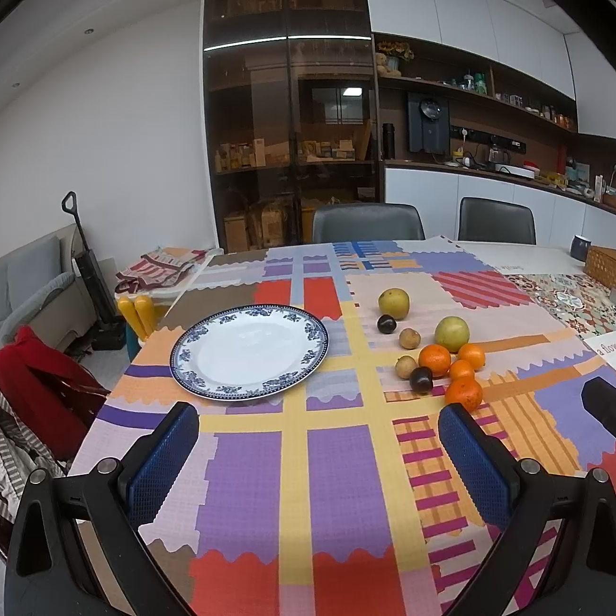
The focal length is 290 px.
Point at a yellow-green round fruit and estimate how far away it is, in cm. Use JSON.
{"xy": [394, 300], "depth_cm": 42.2}
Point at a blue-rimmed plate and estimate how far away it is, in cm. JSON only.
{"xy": [246, 351], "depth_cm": 38.5}
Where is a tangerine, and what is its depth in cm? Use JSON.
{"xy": [436, 358], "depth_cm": 31.2}
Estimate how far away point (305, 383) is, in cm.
33.2
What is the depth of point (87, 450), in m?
0.23
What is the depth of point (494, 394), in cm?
28.9
